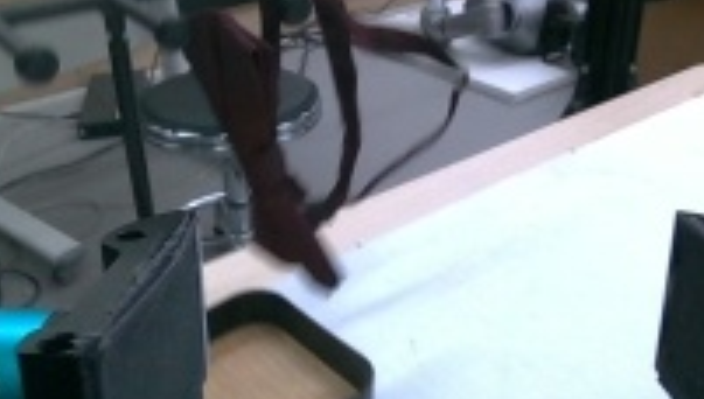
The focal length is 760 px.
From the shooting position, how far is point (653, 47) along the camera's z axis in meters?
2.156

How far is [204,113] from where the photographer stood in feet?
4.043

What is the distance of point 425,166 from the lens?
1970mm

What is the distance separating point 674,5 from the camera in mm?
2066

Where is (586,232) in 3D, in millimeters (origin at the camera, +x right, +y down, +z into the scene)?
(148, 21, 477)

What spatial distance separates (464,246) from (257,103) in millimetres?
222

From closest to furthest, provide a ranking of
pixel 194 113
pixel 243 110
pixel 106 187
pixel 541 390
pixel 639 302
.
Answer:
pixel 243 110
pixel 541 390
pixel 639 302
pixel 194 113
pixel 106 187

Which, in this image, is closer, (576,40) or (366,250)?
(366,250)

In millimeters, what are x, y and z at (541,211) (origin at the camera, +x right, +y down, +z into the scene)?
(125, 8, 502)

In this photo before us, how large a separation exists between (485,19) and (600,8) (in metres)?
1.050

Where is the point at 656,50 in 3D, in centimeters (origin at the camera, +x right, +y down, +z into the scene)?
(86.1, -42.0, 215.1)

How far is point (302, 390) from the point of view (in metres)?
0.352

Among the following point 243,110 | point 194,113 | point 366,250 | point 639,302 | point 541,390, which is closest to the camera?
point 243,110

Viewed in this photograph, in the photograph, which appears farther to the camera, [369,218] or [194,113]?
[194,113]

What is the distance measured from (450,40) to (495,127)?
585mm

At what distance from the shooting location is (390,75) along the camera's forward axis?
2.556 meters

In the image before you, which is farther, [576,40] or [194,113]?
[576,40]

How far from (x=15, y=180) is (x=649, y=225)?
1825 mm

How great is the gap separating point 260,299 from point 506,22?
2246mm

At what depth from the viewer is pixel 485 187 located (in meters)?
0.561

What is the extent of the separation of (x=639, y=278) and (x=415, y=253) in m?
0.131

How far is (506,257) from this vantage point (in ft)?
1.493

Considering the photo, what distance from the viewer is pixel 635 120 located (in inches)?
26.05
